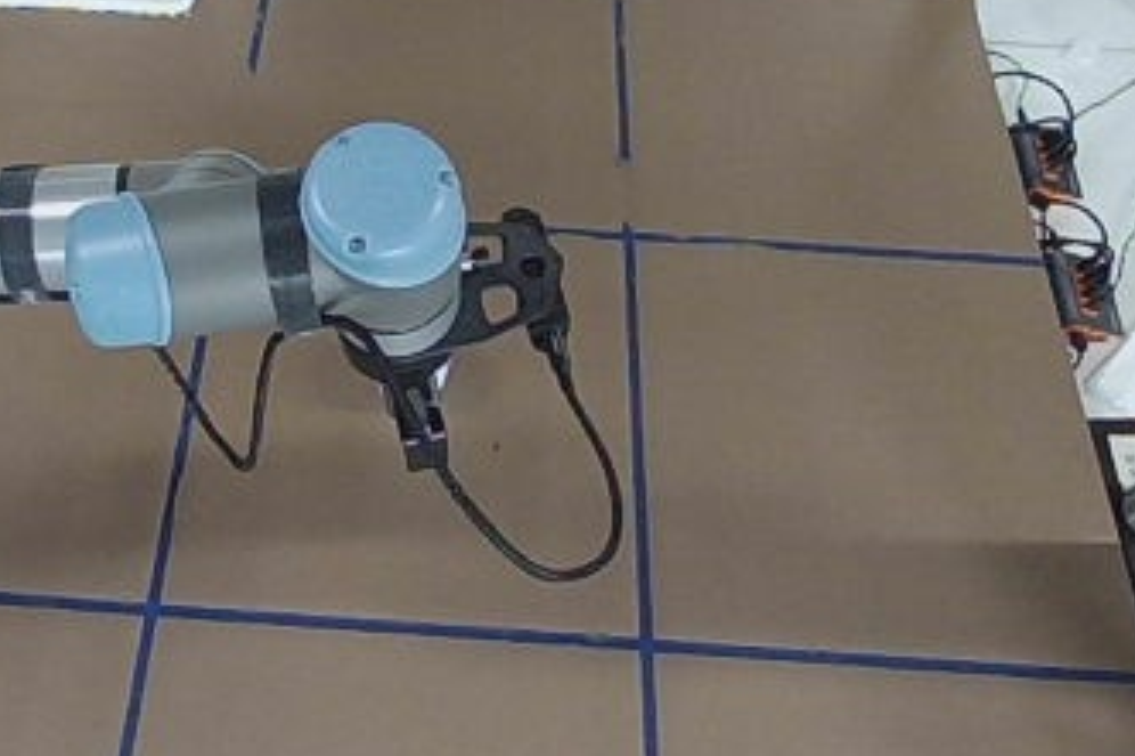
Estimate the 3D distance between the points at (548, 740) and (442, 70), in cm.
70.2
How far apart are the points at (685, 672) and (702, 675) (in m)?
0.013
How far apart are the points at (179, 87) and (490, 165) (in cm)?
34.7
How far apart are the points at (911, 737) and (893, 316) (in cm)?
39.1
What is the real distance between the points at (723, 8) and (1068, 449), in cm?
59.3
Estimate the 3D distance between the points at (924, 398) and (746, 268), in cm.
19.9
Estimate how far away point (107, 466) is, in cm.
109.6
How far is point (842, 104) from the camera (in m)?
1.342
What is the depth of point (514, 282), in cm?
73.2
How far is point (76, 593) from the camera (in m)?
1.030
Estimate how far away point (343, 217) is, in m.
0.581
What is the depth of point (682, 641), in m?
1.009
